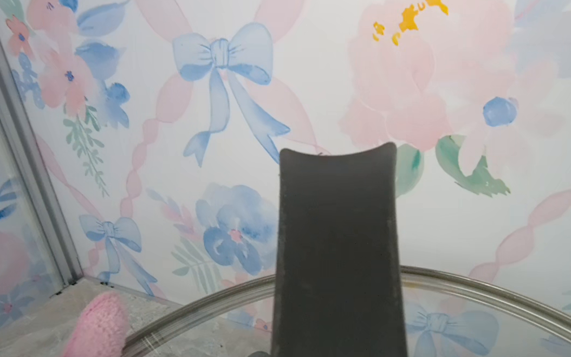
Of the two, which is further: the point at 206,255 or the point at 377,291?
the point at 206,255

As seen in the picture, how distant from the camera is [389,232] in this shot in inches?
3.82

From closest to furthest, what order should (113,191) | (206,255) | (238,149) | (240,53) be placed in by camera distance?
1. (240,53)
2. (238,149)
3. (206,255)
4. (113,191)

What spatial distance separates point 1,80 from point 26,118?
0.058 metres

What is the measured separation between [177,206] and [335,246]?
527 mm

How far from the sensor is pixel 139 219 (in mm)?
644

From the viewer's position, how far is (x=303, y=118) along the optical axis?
0.453m

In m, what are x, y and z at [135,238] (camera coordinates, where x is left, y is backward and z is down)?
(0.246, -0.664, 0.100)

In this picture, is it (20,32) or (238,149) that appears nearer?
(238,149)

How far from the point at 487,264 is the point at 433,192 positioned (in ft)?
0.342

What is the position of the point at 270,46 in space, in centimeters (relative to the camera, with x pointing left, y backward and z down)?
(1.3, -44.7, -13.8)

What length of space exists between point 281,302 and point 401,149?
0.348 metres

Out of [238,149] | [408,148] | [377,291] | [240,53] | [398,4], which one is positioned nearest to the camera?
[377,291]

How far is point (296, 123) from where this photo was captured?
0.459 m

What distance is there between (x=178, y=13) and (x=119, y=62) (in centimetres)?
12.1

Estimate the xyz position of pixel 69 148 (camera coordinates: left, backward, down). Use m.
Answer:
(0.337, -0.664, -0.039)

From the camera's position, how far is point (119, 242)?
2.255 feet

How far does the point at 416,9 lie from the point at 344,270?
342 mm

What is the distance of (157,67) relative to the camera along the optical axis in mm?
531

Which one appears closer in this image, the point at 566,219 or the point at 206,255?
the point at 566,219

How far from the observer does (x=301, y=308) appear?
8.7cm

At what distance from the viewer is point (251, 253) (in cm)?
55.4

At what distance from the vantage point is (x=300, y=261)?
0.095 meters
